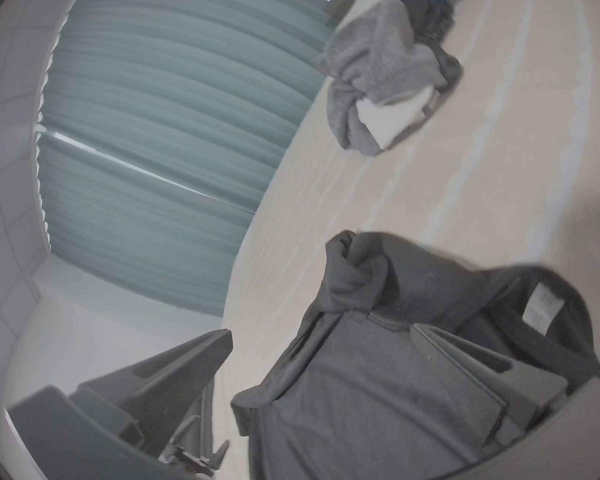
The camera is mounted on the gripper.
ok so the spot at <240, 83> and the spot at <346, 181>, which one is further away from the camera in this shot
My answer is the spot at <240, 83>.

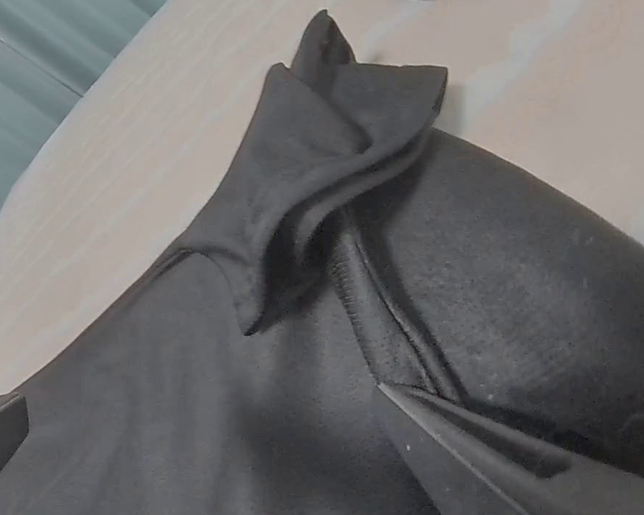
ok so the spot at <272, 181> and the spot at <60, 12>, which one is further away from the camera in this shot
My answer is the spot at <60, 12>.

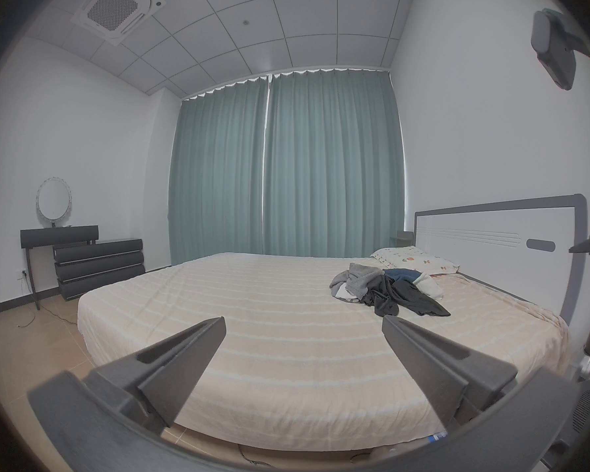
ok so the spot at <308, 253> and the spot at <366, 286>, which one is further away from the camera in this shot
My answer is the spot at <308, 253>.

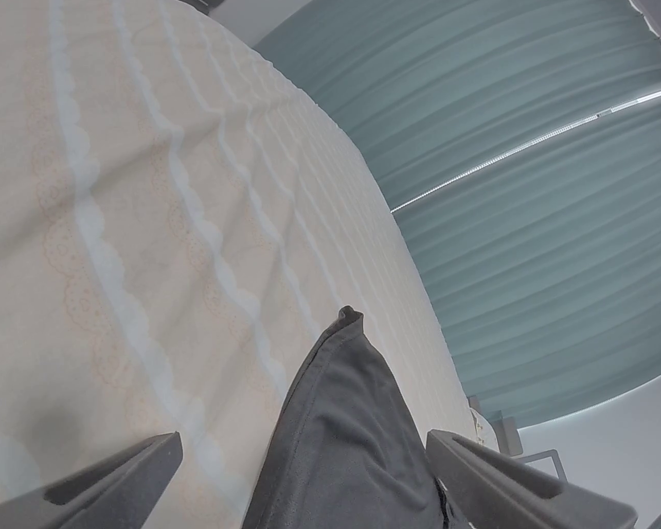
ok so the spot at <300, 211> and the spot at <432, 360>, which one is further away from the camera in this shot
My answer is the spot at <432, 360>.

